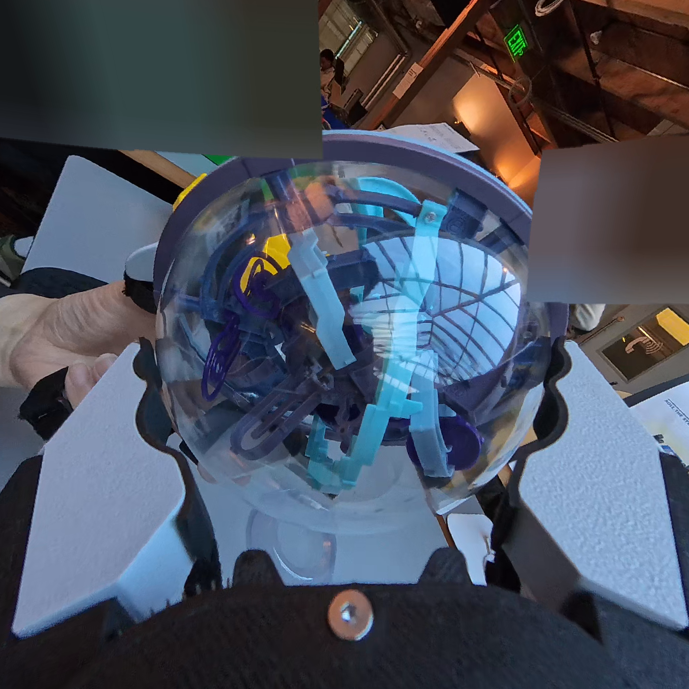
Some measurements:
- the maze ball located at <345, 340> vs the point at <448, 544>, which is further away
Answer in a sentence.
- The point at <448, 544>, it's more distant.
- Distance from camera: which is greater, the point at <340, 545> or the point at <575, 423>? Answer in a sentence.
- The point at <340, 545> is the farther one.
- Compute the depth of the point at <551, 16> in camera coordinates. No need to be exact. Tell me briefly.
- About 4692mm from the camera.
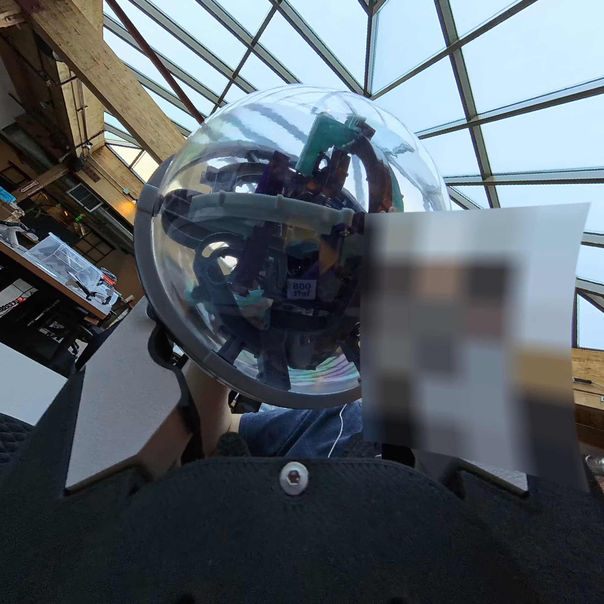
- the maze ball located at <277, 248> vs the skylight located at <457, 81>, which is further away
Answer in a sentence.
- The skylight, it's more distant.
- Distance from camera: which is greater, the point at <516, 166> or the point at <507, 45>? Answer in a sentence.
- The point at <516, 166> is the farther one.
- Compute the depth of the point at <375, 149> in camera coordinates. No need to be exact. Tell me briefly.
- About 103mm from the camera.
